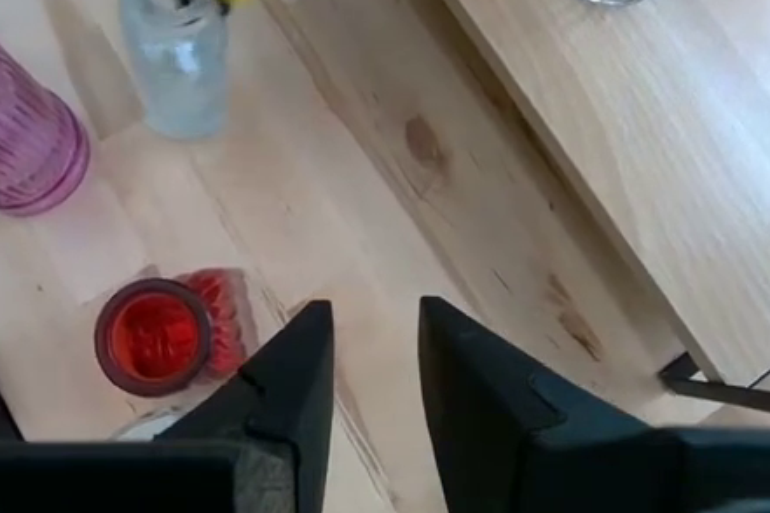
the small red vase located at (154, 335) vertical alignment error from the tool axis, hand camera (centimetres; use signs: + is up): -4
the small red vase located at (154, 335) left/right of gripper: left
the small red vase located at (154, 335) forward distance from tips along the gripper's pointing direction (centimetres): 6
